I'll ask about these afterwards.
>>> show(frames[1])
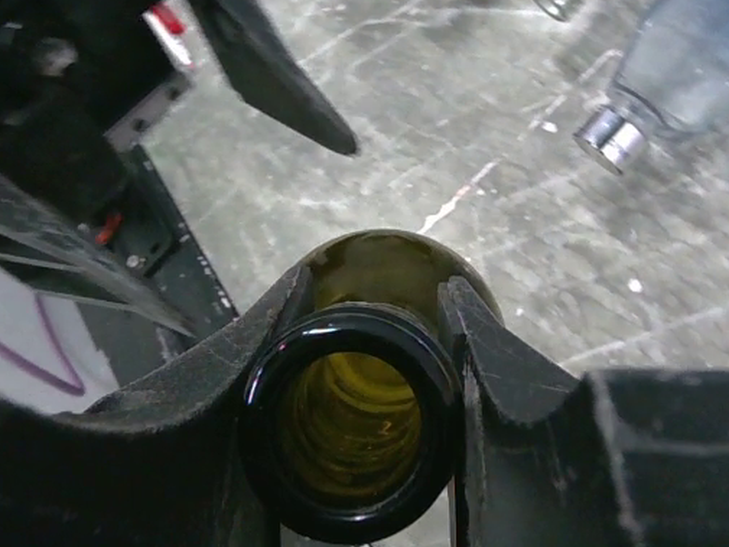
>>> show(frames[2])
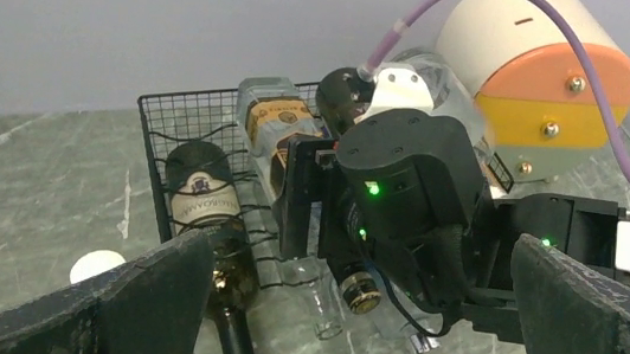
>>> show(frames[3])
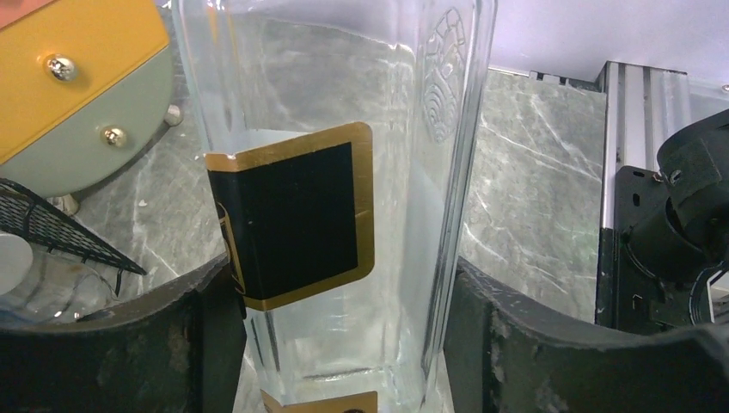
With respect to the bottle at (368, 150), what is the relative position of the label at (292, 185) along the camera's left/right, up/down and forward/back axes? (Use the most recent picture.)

left by 1.8 cm, then down by 0.8 cm, then back by 0.3 cm

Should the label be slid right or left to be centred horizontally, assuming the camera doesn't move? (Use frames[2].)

right

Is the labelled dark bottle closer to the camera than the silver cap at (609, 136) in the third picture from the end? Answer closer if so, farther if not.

closer

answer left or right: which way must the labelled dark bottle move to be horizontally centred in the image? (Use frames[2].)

right

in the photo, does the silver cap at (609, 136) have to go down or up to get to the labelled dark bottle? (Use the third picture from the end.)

down

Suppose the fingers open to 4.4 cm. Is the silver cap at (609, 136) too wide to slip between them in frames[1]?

no

